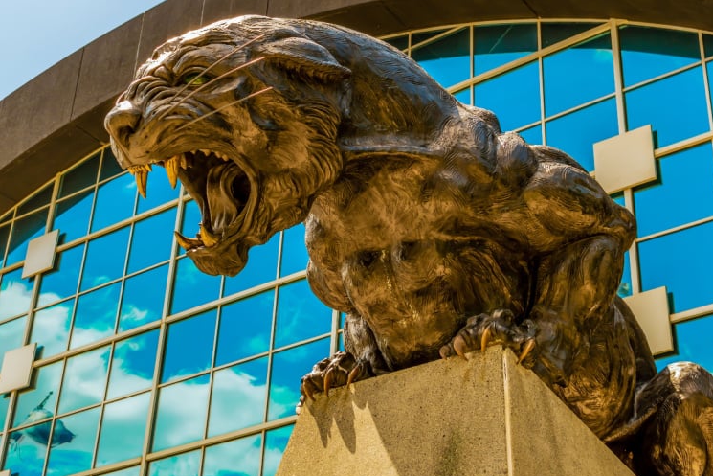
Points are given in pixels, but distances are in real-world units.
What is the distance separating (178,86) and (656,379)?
10.1 feet

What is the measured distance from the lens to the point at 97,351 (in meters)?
17.5

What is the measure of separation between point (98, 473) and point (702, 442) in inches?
460

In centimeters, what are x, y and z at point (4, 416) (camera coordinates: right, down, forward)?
(-547, 277, 1810)

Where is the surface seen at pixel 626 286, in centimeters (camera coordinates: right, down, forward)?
(275, 50, 1184)

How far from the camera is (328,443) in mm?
5231

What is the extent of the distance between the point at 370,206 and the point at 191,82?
1004mm

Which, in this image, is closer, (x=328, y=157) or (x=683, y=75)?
(x=328, y=157)

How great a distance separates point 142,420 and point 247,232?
11553mm

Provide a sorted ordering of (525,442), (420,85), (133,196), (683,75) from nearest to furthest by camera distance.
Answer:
(525,442)
(420,85)
(683,75)
(133,196)

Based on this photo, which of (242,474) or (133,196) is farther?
(133,196)

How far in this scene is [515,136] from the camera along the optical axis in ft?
18.6

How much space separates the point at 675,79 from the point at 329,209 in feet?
28.0

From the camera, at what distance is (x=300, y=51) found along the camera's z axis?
526 cm

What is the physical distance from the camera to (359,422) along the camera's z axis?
520 cm

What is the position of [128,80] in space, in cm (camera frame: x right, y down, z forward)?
(-354, -244, 1809)

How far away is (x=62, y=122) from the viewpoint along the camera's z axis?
18923 mm

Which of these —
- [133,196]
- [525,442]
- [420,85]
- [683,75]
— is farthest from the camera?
[133,196]

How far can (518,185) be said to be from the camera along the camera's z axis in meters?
5.54

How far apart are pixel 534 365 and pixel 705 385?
1467mm

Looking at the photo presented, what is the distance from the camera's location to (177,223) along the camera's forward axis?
16924 mm

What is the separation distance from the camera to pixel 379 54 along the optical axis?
5.59 meters

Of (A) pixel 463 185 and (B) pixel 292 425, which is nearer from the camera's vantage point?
(A) pixel 463 185
